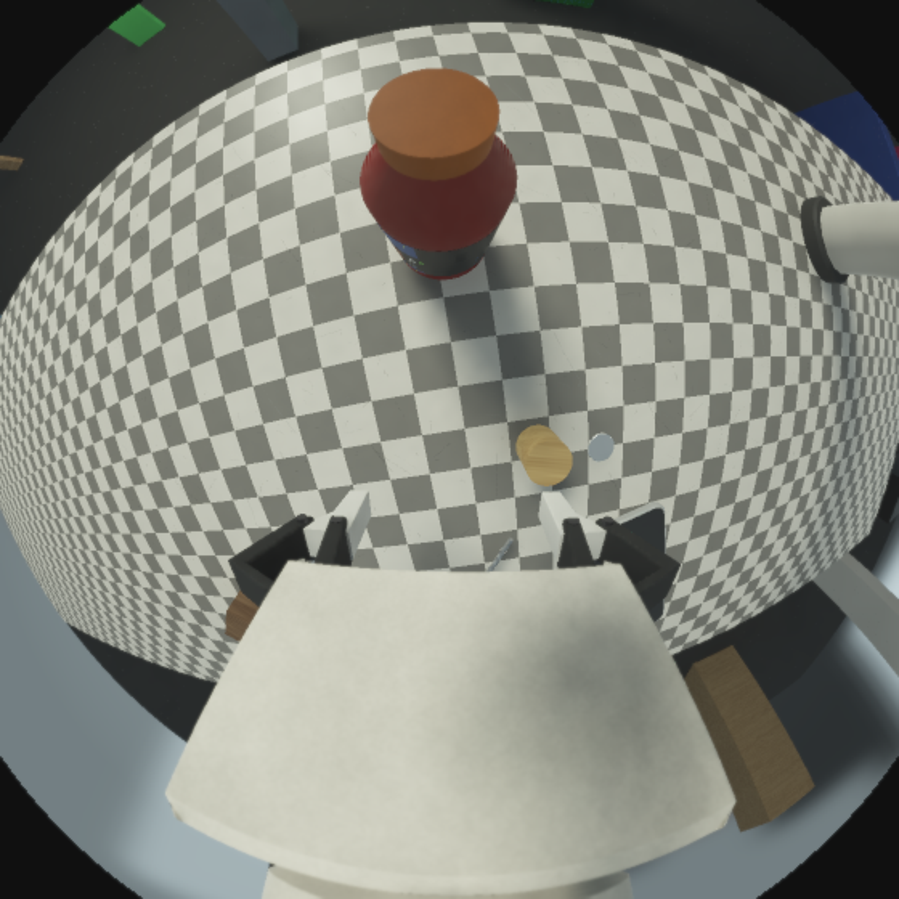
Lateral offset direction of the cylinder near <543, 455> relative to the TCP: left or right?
right

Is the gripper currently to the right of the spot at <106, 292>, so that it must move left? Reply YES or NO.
YES

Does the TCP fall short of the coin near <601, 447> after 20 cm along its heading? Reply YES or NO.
NO

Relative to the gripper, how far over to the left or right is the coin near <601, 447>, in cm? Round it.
right: 10 cm

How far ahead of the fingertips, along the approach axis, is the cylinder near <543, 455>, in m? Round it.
0.04 m

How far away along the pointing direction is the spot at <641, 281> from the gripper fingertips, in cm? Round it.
7 cm

